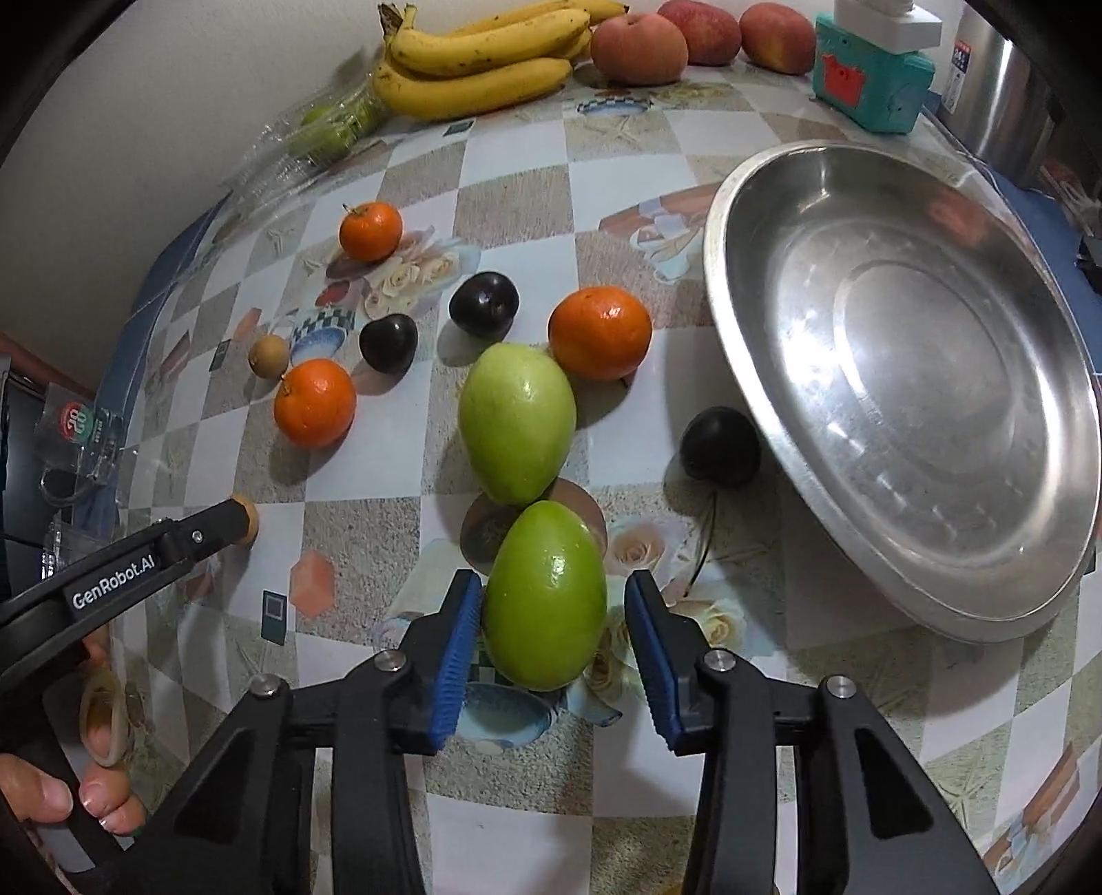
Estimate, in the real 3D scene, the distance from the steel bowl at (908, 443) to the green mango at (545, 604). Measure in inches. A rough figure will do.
6 inches
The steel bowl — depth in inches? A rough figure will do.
5 inches
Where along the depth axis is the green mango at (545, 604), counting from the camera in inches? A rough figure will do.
4 inches
